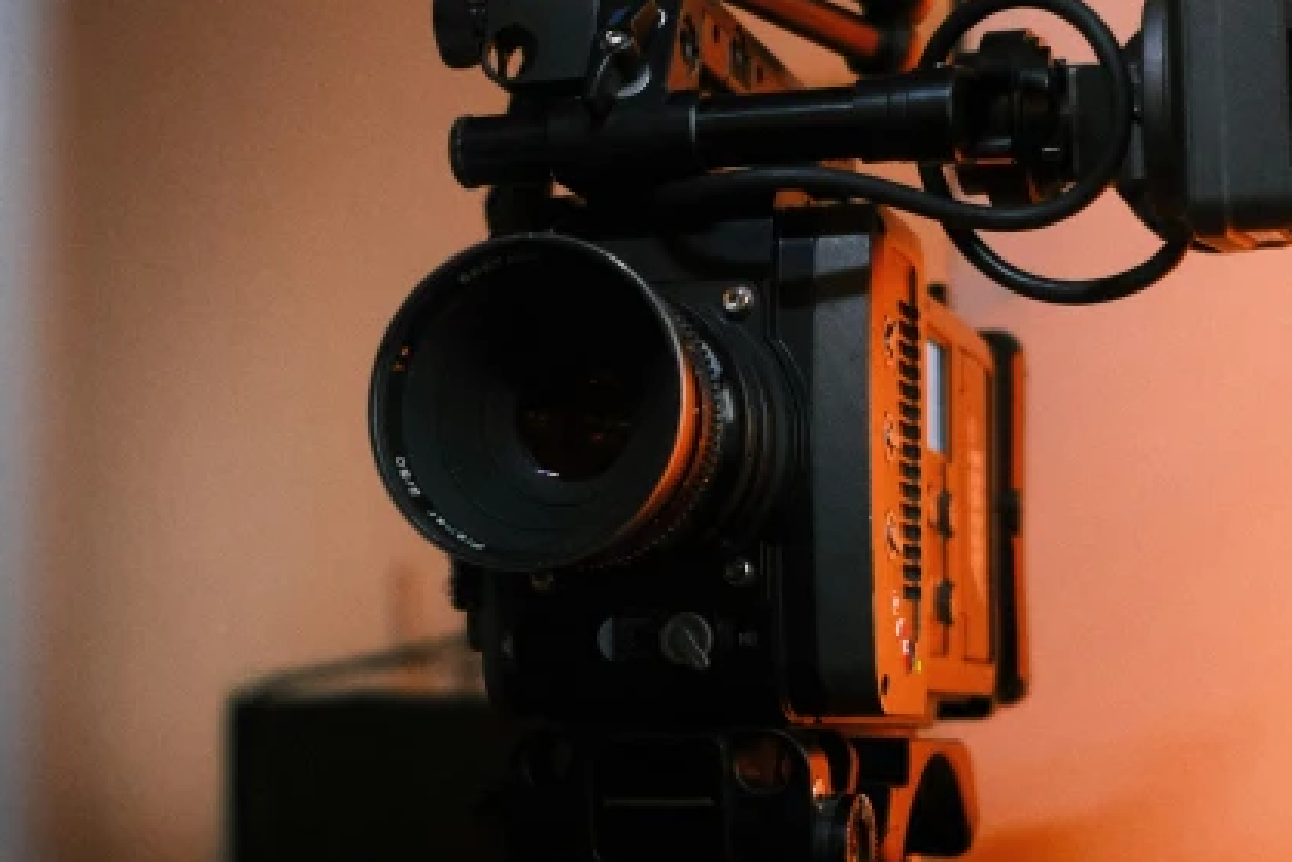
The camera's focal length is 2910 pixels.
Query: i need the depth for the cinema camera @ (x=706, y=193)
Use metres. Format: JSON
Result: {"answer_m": 0.821}
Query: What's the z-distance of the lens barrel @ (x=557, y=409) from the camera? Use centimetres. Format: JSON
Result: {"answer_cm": 80.8}
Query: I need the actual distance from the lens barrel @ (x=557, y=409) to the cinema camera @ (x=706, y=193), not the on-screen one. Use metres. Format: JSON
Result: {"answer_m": 0.075}
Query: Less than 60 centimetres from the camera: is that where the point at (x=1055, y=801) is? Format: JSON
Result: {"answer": false}
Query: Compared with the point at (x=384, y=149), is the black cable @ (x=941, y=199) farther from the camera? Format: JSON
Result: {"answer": false}
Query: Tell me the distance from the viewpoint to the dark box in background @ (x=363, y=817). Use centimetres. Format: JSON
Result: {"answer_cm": 103.7}
